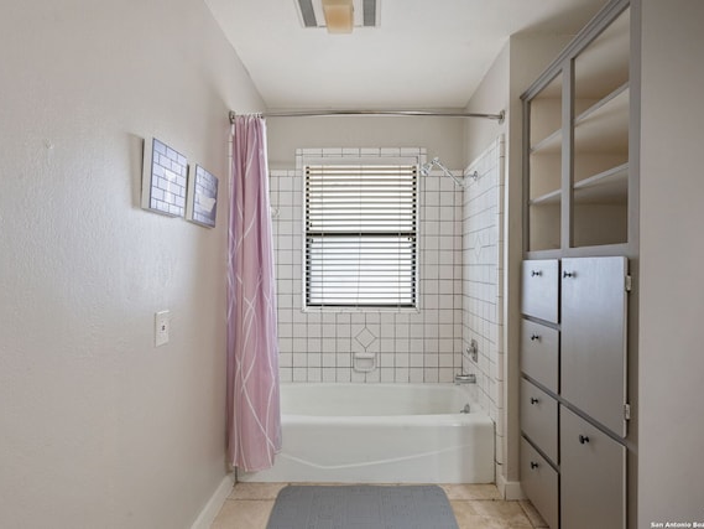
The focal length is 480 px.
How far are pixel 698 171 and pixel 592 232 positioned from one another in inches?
35.4

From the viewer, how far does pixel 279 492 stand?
254cm

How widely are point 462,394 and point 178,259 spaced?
2.18m

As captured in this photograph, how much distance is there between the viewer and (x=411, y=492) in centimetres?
253

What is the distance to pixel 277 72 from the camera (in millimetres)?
2924

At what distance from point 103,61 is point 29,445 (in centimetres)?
99

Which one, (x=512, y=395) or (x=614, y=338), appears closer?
(x=614, y=338)

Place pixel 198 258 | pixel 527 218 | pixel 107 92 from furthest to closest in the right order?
pixel 527 218 → pixel 198 258 → pixel 107 92

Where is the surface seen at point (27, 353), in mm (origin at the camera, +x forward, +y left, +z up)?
(1044, 702, -193)

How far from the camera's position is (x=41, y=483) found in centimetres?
109

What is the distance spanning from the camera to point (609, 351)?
1562 millimetres

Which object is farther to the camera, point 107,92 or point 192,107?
point 192,107

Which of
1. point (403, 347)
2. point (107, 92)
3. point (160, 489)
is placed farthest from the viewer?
point (403, 347)

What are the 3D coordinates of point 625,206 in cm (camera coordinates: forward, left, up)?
(233, -136, 29)

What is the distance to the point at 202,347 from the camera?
214 cm

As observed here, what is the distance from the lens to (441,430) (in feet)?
8.64

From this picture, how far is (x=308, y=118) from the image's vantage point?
11.6ft

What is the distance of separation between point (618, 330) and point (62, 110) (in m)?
1.69

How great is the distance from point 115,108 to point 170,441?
3.90ft

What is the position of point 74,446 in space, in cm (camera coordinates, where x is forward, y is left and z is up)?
(121, 70, -46)

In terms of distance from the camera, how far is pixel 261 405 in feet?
7.92

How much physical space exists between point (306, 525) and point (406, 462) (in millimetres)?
662
